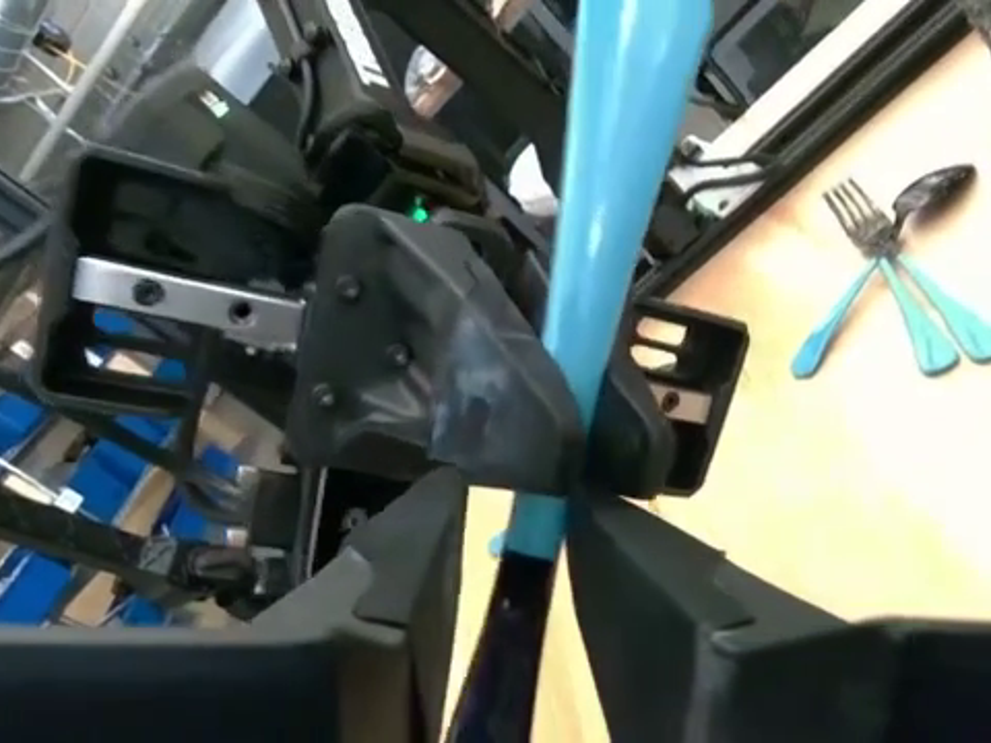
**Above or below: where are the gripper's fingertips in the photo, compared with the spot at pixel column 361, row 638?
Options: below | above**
above

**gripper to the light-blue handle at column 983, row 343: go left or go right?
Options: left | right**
right

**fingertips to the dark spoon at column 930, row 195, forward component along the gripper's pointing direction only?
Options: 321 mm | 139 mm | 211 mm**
321 mm

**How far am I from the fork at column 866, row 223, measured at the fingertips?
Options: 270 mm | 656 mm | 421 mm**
421 mm

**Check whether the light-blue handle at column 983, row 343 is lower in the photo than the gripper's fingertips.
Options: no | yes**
no

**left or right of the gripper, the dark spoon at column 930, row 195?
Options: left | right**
right

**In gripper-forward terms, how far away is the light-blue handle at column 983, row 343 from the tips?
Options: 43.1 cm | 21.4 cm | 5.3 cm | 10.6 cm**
21.4 cm

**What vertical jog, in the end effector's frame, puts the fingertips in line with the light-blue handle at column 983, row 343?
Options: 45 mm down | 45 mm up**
45 mm down

